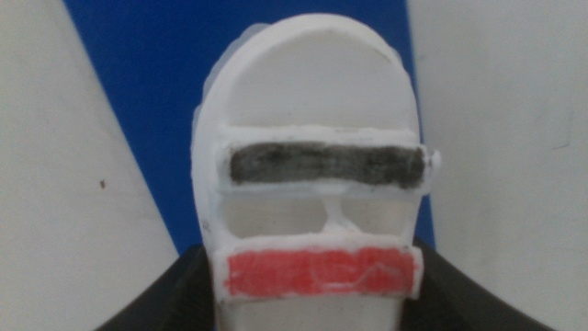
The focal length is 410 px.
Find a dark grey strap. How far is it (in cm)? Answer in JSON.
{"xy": [321, 165], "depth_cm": 8.9}
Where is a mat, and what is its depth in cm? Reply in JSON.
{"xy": [157, 83], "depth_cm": 14.0}
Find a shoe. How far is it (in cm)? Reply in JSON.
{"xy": [312, 109], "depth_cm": 9.5}
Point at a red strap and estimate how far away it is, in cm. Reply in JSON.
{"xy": [316, 274], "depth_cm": 8.6}
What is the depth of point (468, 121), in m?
0.16
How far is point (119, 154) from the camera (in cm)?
14.9
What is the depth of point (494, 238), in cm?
18.0
